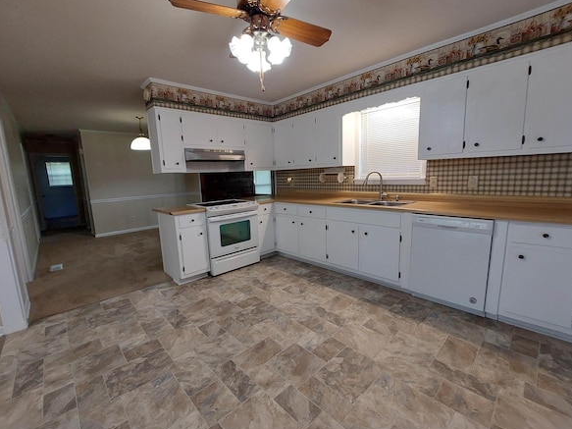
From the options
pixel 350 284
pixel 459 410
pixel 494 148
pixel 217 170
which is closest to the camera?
pixel 459 410

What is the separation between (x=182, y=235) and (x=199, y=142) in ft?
4.25

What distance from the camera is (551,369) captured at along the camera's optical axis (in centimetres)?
168

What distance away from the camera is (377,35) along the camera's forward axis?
233 cm

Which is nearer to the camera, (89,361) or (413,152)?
(89,361)

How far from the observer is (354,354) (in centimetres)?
185

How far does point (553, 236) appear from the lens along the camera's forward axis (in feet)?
6.18

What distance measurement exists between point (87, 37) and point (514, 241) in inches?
149

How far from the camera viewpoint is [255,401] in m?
1.50

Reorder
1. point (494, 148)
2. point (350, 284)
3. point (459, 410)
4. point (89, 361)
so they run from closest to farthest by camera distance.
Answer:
point (459, 410) → point (89, 361) → point (494, 148) → point (350, 284)

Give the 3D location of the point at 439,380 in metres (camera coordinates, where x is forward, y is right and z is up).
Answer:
(1.61, 0.94, -1.02)

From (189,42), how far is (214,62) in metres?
0.44

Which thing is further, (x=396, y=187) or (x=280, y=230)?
(x=280, y=230)

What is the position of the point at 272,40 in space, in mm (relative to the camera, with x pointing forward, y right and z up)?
(1693, -92, 1134)

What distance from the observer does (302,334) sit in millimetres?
2097

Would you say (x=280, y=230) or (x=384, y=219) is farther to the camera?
(x=280, y=230)

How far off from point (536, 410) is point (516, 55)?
8.27 feet

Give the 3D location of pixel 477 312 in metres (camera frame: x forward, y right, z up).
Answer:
(2.29, 1.66, -0.85)

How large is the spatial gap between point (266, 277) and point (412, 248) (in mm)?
1702

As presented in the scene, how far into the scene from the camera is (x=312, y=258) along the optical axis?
3.57 meters

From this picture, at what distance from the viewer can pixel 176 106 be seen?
325cm

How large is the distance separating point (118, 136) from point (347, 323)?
6382mm

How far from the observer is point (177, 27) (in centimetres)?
204
